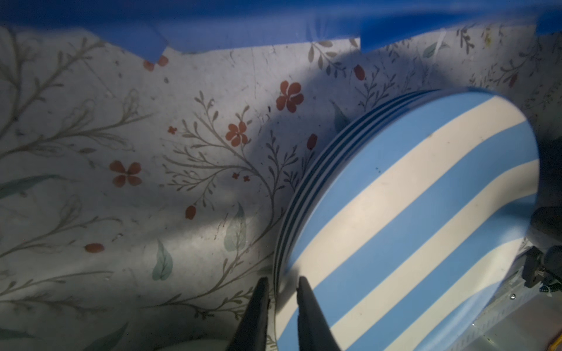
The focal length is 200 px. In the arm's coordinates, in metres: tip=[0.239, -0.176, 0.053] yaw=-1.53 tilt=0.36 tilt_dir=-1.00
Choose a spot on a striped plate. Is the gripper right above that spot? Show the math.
Striped plate: at (408, 215)
Where the gripper would land: (279, 289)
Offset right in the picture ≈ 0.082 m
Offset up in the picture ≈ 0.021 m
Picture right, in the arm's axes = (cos(yaw), sin(yaw)) = (cos(-1.53), sin(-1.53)) = (0.041, -0.999)
Picture up, in the arm's axes = (-sin(yaw), cos(yaw)) = (0.999, 0.041)
Move = offset right · picture right + offset up · picture up = 0.082 · (0.041, -0.999) + 0.021 · (0.999, 0.041) = (0.024, -0.081) m
Goal = tip + move = (0.239, -0.176) + (0.024, -0.081) = (0.263, -0.257) m
Length of the move = √(0.024² + (-0.081)²) = 0.084 m
Lined up (within 0.02 m)? 0.084 ≥ 0.02, so no
